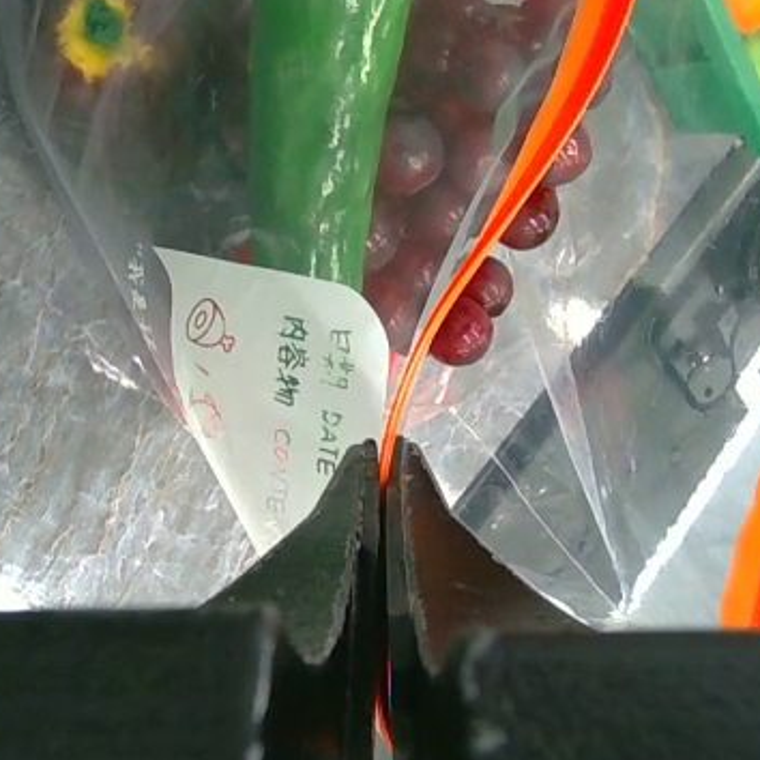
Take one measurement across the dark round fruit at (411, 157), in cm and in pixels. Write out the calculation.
True span ≈ 2.0 cm
Edge pixels: (411, 117), (411, 194)
Span in the image = 194 − 117 = 77 px
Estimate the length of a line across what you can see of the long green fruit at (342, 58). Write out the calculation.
True span ≈ 3.1 cm
Edge pixels: (251, 51), (399, 63)
Span in the image = √((399 − 251)² + (63 − 51)²) = 148 px
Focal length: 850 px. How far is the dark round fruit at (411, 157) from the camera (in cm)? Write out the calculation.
Distance = focal length × true span ÷ span in the image = 850 × 2.0 ÷ 77 = 22.1 cm
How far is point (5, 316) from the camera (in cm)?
28.4
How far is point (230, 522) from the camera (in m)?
0.339
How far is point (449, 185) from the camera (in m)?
0.234
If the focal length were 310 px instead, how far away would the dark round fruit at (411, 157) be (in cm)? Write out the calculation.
Distance = focal length × true span ÷ span in the image = 310 × 2.0 ÷ 77 = 8.1 cm
